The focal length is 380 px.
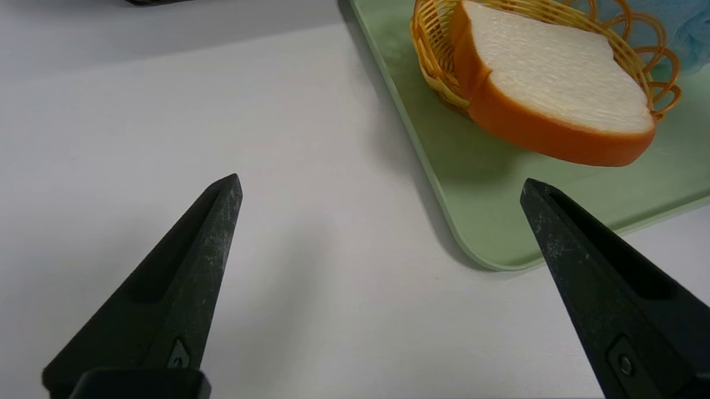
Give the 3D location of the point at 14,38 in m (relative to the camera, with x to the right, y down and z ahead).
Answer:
(-0.236, -0.111, 0.257)

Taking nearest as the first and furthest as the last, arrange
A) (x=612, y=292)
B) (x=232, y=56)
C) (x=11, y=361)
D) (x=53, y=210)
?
(x=612, y=292) < (x=11, y=361) < (x=53, y=210) < (x=232, y=56)

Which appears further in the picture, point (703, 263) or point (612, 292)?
point (703, 263)

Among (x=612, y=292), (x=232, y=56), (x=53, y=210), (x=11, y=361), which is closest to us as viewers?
(x=612, y=292)

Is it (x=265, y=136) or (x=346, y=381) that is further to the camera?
(x=265, y=136)

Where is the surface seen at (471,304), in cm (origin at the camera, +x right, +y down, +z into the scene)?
(7.1, 6.4, 22.9)

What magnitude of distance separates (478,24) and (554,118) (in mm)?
89

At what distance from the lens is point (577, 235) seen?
0.309 feet

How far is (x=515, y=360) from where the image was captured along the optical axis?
0.221 meters

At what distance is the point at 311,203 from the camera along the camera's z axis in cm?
24.1

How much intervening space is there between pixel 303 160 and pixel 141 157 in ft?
0.337

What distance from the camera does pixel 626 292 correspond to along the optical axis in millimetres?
76

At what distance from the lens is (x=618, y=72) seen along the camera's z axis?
219 mm

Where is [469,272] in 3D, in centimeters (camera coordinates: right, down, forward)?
(7.1, 4.6, 23.7)

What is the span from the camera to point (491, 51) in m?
0.202

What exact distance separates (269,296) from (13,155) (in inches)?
7.15

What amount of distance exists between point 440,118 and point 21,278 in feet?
0.901

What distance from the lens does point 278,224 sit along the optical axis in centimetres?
23.3

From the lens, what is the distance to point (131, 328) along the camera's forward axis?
67mm

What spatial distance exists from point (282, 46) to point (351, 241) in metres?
0.158

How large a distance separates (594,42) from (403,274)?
198 millimetres

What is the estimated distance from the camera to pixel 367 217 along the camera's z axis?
242mm
